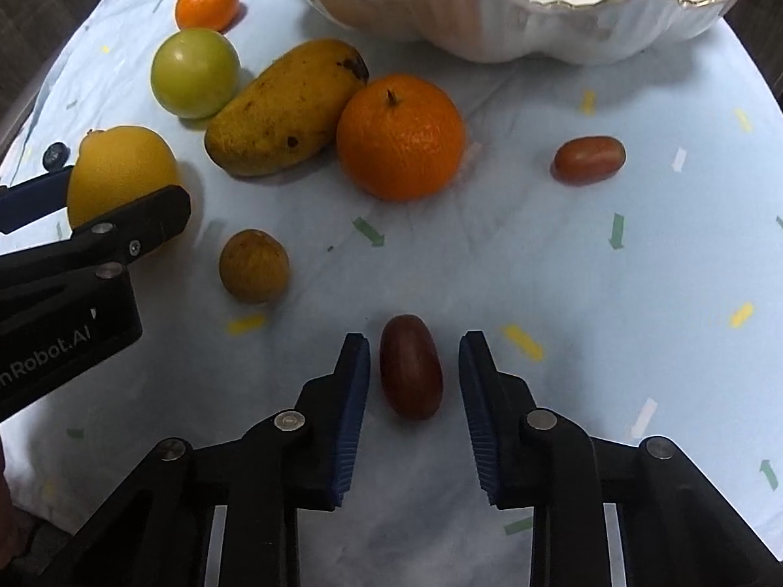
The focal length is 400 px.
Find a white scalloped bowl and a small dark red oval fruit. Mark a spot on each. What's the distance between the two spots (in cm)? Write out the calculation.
White scalloped bowl: pixel (538, 29), depth ~ 12.1 cm
Small dark red oval fruit: pixel (410, 366), depth ~ 11.2 cm
Difference across the image ~ 11.8 cm
Depth difference = 12.1 - 11.2 = 0.9 cm
Distance = sqrt(difference across the image**2 + depth difference**2) = sqrt(11.8**2 + 0.9**2) = 11.8 cm
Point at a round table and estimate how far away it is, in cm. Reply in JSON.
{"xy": [700, 246], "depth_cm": 13.2}
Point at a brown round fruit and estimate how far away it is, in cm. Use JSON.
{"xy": [253, 263], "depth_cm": 12.8}
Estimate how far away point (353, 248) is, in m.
0.147
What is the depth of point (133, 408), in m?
0.125
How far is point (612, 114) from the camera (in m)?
0.161
